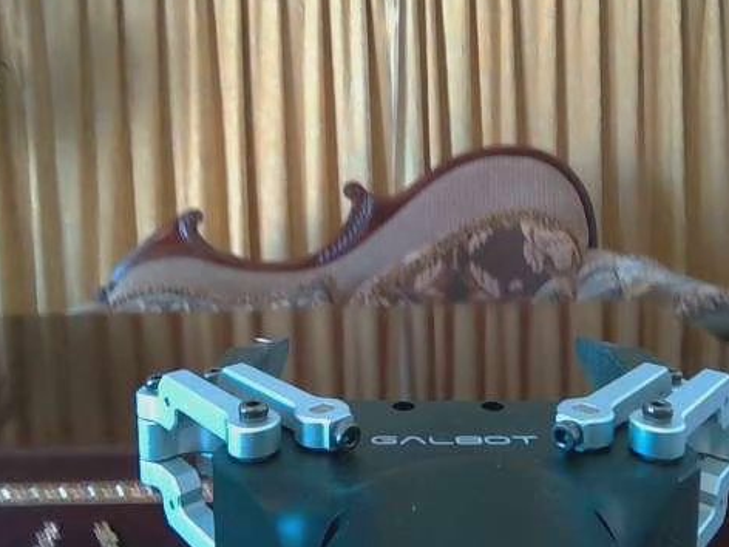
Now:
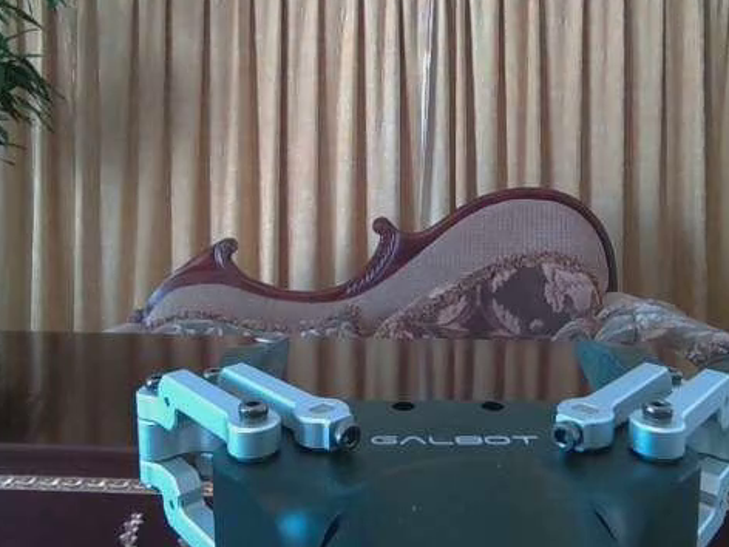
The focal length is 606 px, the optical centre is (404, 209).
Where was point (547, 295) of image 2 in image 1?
[526, 255]
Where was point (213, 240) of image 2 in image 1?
[179, 212]
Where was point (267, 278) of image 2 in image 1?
[238, 250]
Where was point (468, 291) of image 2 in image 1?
[445, 254]
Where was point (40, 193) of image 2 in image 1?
out of view
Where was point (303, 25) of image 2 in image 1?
out of view
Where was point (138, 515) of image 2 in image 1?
[56, 527]
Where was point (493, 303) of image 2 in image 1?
[470, 265]
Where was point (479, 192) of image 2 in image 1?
[454, 152]
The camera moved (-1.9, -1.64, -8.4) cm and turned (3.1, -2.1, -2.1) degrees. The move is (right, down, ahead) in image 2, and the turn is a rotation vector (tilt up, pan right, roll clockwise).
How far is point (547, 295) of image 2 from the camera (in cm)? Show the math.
Match in image 1: (526, 255)
Lens distortion: small
Without the rotation = (526, 255) rotated by (-3.1, 2.1, 2.1) degrees = (548, 294)
Parallax in x = 548 - 547 = 1 px, too small to triangulate
Depth ~ 180.9 cm
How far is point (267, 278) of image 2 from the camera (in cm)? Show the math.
Match in image 1: (238, 250)
Lens distortion: small
Without the rotation = (238, 250) rotated by (-3.1, 2.1, 2.1) degrees = (259, 277)
Parallax in x = 259 - 267 = -8 px, too small to triangulate
Depth ~ 264.8 cm
